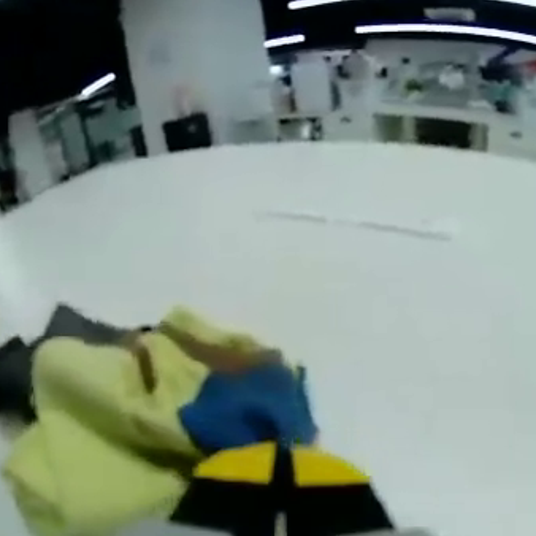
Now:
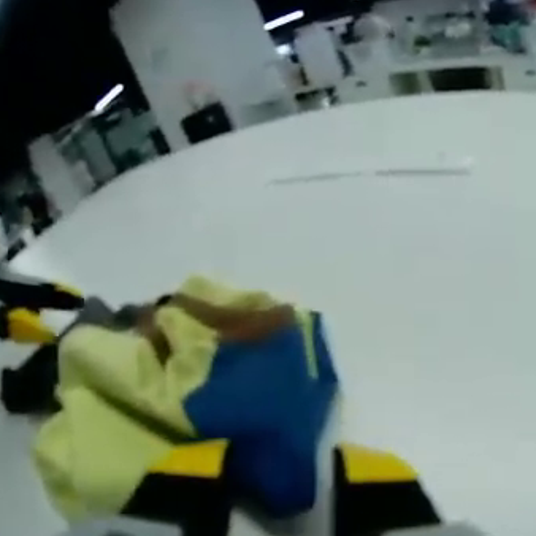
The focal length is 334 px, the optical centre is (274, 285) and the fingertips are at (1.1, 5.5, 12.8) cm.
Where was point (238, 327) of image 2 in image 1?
[224, 363]
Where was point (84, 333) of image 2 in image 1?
[60, 346]
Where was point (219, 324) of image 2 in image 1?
[205, 358]
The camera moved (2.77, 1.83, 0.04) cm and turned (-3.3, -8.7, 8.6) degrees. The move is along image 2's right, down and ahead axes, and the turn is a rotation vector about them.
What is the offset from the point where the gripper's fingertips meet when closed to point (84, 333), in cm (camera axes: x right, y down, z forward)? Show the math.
Same point in image 1: (60, 346)
Lens distortion: too large to triangulate
Depth ≈ 20.4 cm
Right of the camera ≈ -13.2 cm
Down from the camera ≈ 3.3 cm
Offset = (right, down, depth) − fingertips = (-13.2, 3.3, 20.4) − (1.1, 5.5, 12.8) = (-14.3, -2.2, 7.6) cm
Between the fingers? no
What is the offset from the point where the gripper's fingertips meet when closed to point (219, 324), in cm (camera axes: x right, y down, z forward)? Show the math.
Same point in image 1: (205, 358)
Lens distortion: small
With the camera's turn undone = (205, 358) rotated by (3.3, 8.7, -8.6) degrees = (267, 343)
Disparity in x = 267 − 219 = 48 px
Pixels from centre = 267 − 274 = -7 px
Depth = (focal length × move right − pixels from centre × move ahead) ÷ disparity = (334 × 2.77 − (-7) × 0.04) ÷ 48 = (925.18 − (-0.28)) ÷ 48 = 925.46 ÷ 48 = 19.3 cm
Right of the camera = (x − centre x) × depth ÷ focal length = (219 − 274) × 19.3 ÷ 334 = -3.2 cm
Down from the camera = (y − centre y) × depth ÷ focal length = (324 − 285) × 19.3 ÷ 334 = 2.3 cm
Offset = (right, down, depth) − fingertips = (-3.2, 2.3, 19.3) − (1.1, 5.5, 12.8) = (-4.3, -3.2, 6.5) cm
Between the fingers? no
